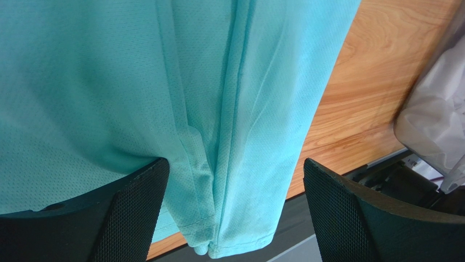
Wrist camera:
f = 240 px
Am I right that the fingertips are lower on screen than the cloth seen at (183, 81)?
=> Yes.
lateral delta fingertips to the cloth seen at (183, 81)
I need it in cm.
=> Left by 3 centimeters.
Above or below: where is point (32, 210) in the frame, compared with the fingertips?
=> Below.
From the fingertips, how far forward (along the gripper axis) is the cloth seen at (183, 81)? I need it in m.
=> 0.02 meters.
